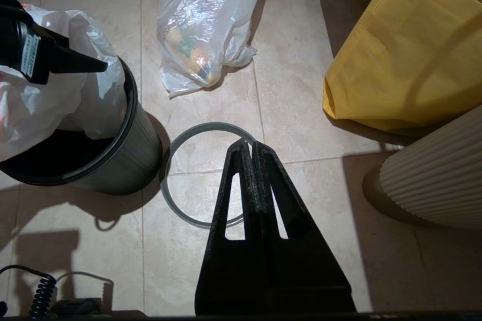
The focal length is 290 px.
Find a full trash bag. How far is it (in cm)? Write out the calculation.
Position in the image: (202, 45)
Edge pixels: (159, 49), (254, 49)
Span in the image = 254 - 159 = 95 px
Real span ~ 23.6 cm
Distance from the camera = focal length * real span / span in the image = 290 * 23.6 / 95 = 72.0 cm
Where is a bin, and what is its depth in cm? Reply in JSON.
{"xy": [121, 152], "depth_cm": 47.5}
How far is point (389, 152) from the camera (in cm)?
67.4
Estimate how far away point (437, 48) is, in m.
0.436
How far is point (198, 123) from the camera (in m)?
0.714
